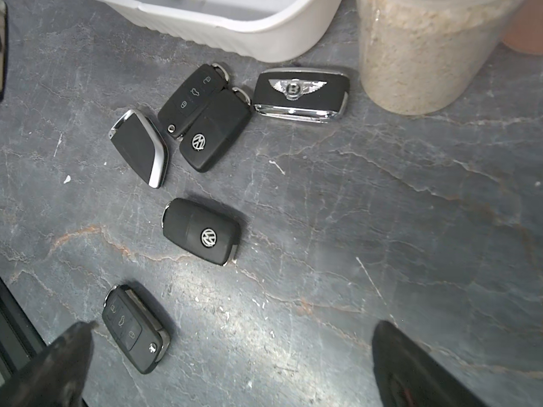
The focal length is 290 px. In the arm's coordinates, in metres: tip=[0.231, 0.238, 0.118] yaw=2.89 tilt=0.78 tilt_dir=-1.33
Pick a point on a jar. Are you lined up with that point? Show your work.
Jar: pixel (421, 42)
Going straight down, the gripper lands at: (304, 278)
Gap right in the picture ≈ 0.067 m
Gap up in the picture ≈ 0.097 m
Picture right, in the arm's axes = (cos(yaw), sin(yaw)) = (cos(2.89), sin(2.89)) = (-0.969, 0.249)
Picture up, in the arm's axes = (-sin(yaw), cos(yaw)) = (-0.249, -0.969)
Move = gap right × picture right + gap up × picture up = 0.067 × (-0.969, 0.249) + 0.097 × (-0.249, -0.969) = (-0.089, -0.077) m
Goal = tip + move = (0.231, 0.238) + (-0.089, -0.077) = (0.142, 0.161) m
Distance to move = √((-0.089)² + (-0.077)²) = 0.118 m
Lined up (within 0.02 m)? 0.118 ≥ 0.02, so no
